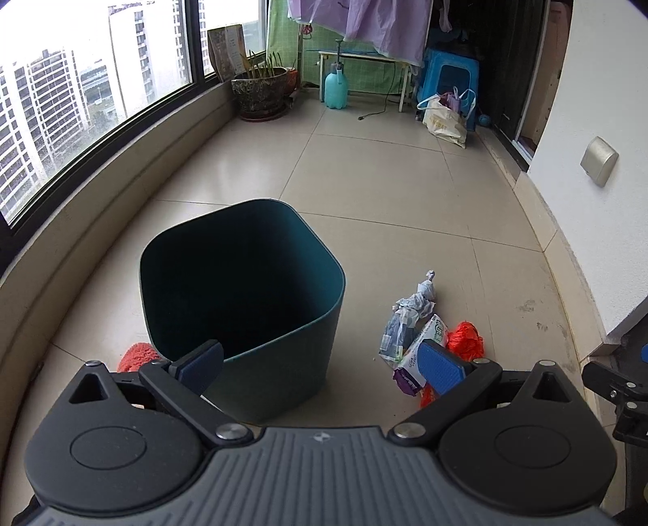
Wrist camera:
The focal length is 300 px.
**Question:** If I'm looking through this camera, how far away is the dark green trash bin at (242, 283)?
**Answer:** Its depth is about 517 millimeters.

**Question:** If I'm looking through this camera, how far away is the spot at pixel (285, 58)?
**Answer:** Its depth is about 1584 millimeters.

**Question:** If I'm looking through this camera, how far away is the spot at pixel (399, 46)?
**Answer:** Its depth is about 1229 millimeters.

